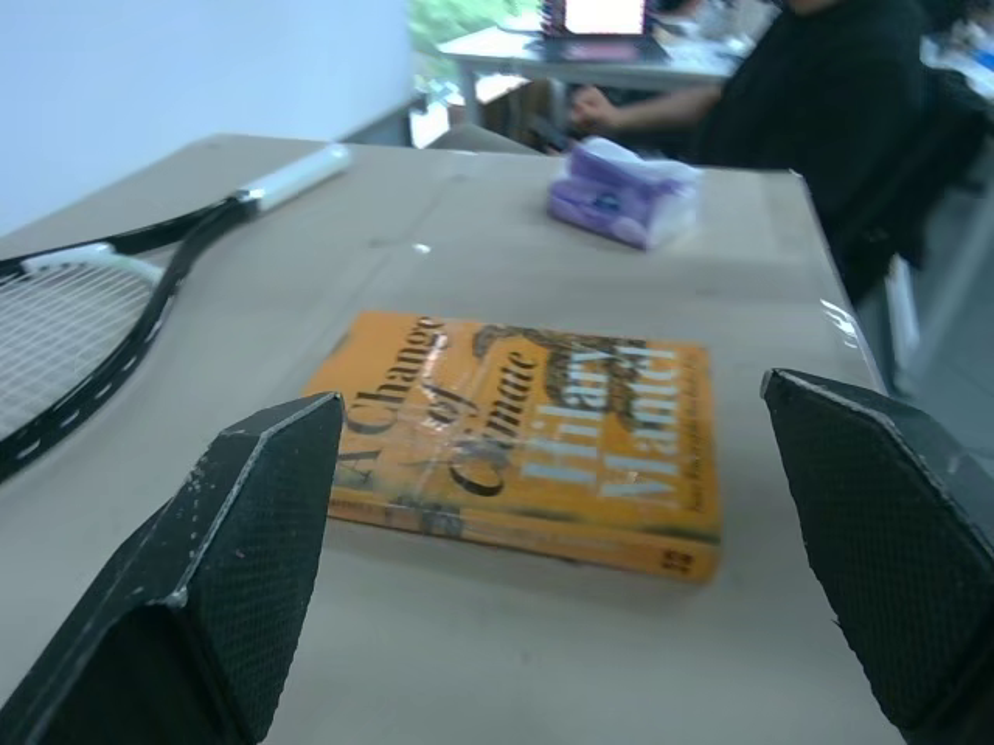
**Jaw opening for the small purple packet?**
~73 mm

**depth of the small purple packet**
~528 mm

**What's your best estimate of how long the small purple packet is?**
~132 mm

